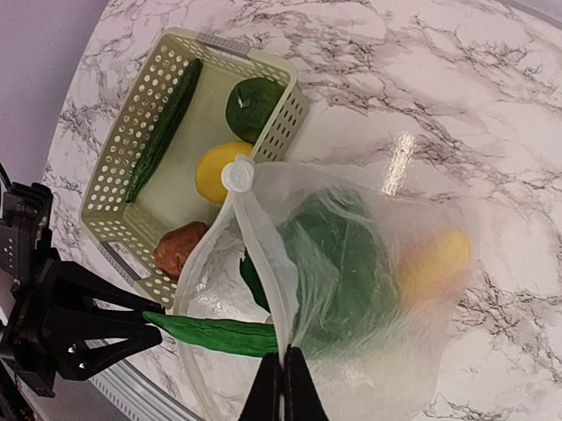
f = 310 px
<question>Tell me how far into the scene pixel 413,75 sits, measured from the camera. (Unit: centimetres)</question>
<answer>About 30.3 cm</answer>
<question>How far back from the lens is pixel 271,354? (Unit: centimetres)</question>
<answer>About 8.8 cm</answer>
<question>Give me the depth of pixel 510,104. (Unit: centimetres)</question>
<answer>About 26.4 cm</answer>
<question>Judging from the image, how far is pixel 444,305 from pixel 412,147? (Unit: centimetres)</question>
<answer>About 17.0 cm</answer>
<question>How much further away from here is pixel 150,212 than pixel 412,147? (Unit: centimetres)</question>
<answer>About 11.3 cm</answer>
